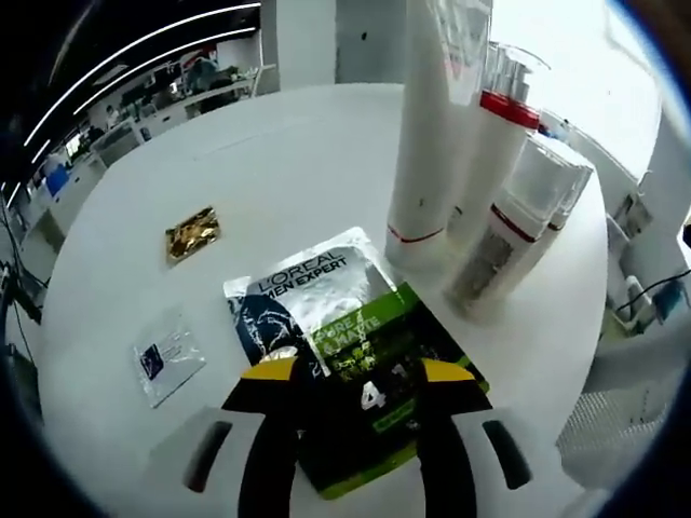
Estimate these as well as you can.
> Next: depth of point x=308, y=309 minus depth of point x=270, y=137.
-21.0 cm
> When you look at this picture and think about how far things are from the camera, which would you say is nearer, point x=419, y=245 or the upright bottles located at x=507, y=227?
the upright bottles located at x=507, y=227
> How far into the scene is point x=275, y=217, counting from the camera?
20.5 cm
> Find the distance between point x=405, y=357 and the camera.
12.2 cm
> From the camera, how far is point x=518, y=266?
9.5 cm
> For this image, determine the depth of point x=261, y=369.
8.8 cm
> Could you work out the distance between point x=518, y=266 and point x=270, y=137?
41.0 cm
